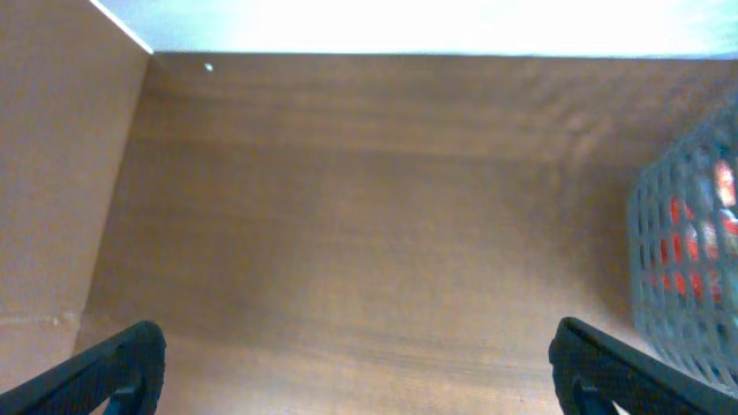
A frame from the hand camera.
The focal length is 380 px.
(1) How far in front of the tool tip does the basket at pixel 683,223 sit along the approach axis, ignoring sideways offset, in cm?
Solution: 22
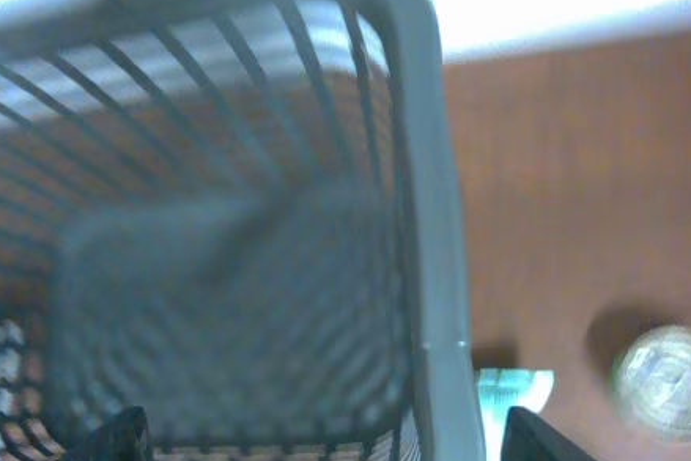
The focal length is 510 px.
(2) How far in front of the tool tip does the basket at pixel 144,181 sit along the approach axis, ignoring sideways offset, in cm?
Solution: 35
